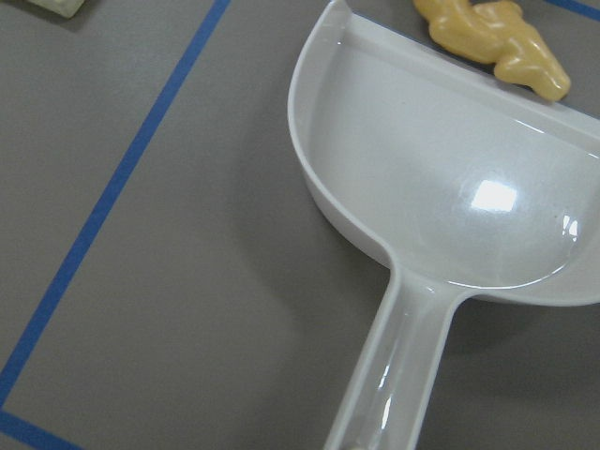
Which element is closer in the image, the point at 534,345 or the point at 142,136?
the point at 534,345

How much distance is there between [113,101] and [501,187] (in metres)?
0.256

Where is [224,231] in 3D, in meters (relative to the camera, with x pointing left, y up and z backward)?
(0.046, -0.002, -0.266)

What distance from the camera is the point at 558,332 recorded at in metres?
0.253

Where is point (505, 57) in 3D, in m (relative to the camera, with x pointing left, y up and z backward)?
(-0.132, 0.109, -0.280)

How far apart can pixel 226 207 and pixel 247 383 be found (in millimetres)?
104

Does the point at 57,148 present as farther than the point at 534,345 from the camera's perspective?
Yes

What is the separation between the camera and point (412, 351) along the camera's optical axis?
200 millimetres

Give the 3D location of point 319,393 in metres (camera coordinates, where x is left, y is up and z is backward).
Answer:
(-0.010, -0.092, -0.242)

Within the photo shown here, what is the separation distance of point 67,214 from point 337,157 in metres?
0.170

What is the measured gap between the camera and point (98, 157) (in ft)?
0.910

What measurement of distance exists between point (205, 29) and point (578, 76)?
260 millimetres

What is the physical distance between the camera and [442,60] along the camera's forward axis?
0.297 metres

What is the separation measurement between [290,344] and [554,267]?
0.538ft

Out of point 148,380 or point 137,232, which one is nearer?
point 148,380

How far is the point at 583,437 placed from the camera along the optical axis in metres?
0.238

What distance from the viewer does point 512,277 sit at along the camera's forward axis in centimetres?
25.8

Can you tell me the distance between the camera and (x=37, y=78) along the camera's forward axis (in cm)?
29.1

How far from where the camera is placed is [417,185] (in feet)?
0.899

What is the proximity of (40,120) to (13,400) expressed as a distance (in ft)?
0.563

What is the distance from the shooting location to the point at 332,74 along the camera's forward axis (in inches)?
11.58
